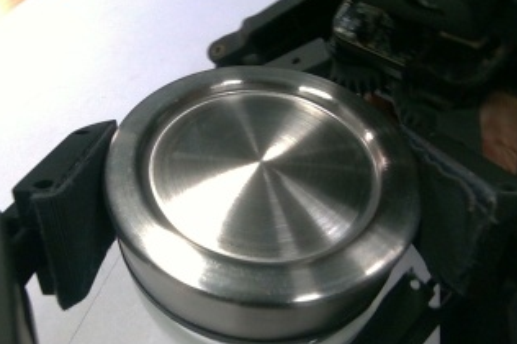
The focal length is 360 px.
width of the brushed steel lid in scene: 68 mm.
